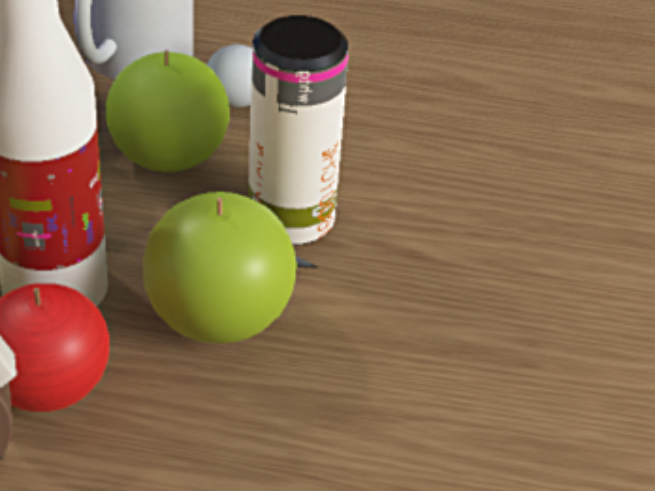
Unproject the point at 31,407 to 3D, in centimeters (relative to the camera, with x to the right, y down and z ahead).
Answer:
(-14.7, 8.0, 62.8)

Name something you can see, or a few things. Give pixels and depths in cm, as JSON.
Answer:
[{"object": "bottle", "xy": [36, 119], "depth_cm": 60.7}, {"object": "can", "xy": [298, 123], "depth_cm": 69.2}]

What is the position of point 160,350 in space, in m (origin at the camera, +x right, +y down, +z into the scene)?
(-0.091, 0.058, 0.689)

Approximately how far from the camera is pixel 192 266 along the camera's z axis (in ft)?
2.117

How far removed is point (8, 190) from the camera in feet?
2.093

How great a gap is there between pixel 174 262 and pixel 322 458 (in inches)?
4.94

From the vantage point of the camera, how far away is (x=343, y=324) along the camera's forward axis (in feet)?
2.337

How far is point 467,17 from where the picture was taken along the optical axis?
963mm

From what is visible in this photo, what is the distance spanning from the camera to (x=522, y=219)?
79.0 centimetres

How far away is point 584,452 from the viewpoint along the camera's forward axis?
2.148 ft

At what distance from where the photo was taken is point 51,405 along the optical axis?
62.9cm

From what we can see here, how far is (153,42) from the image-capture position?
2.809 feet
